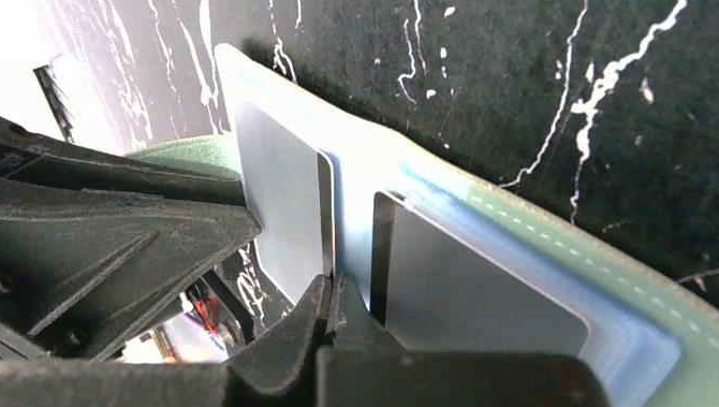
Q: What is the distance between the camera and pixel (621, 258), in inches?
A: 3.1 in.
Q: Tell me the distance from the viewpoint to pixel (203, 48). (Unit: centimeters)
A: 17.3 cm.
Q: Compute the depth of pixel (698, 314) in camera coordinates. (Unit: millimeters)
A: 73 mm.
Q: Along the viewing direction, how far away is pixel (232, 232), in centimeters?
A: 16.6 cm.
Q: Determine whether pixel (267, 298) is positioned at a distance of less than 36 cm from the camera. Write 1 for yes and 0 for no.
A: 1
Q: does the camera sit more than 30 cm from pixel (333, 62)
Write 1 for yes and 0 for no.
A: 0
